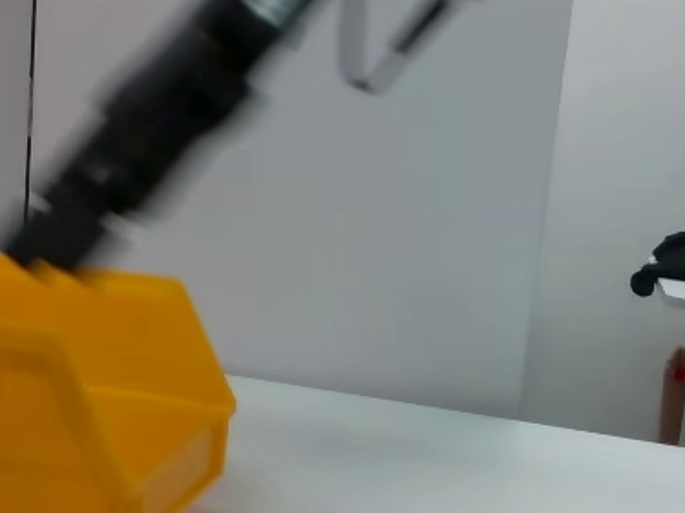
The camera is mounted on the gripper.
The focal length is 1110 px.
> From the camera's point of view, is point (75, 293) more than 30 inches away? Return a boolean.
False
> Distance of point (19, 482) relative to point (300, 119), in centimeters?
Roughly 44.3 centimeters.
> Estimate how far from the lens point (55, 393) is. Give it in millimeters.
Estimated at 423 millimeters.
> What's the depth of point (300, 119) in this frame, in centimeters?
Roughly 82.3 centimeters from the viewpoint.
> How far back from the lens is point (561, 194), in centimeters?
Looks like 260.0 centimeters.
